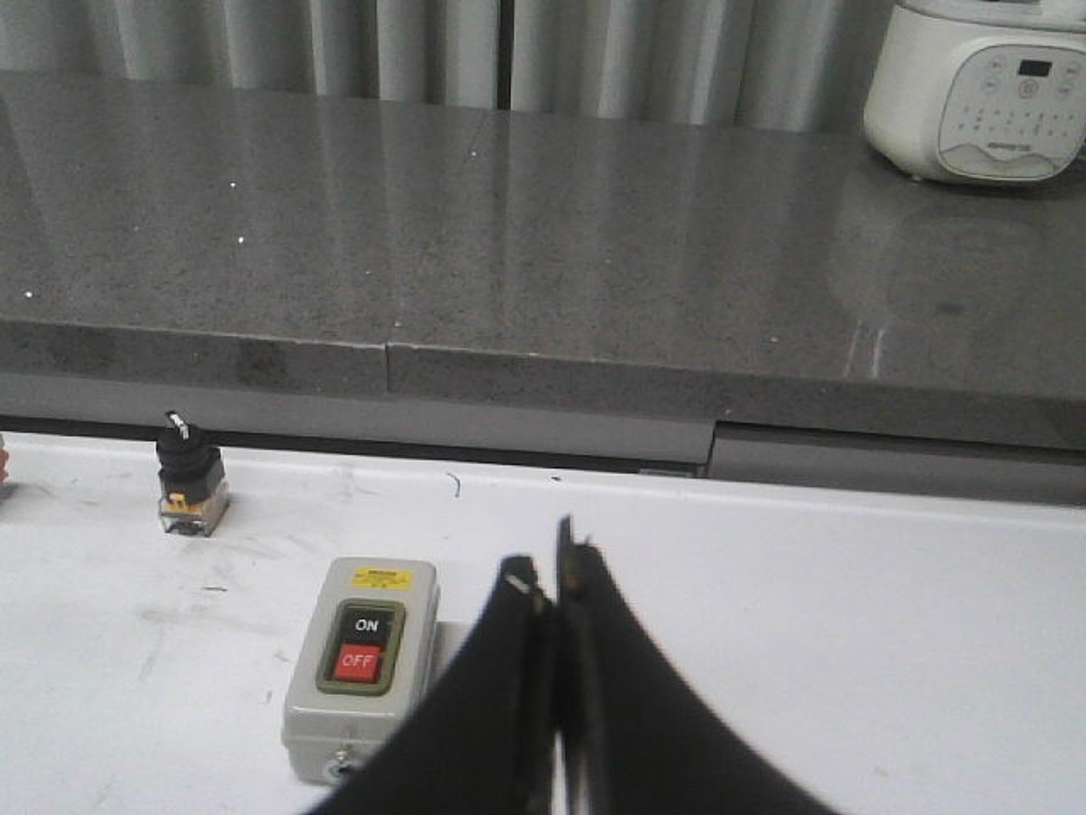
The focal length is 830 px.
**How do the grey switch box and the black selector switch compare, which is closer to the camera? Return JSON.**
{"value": "grey switch box"}

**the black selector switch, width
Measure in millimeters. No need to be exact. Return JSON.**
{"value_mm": 38}

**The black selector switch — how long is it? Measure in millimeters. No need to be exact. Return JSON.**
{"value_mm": 69}

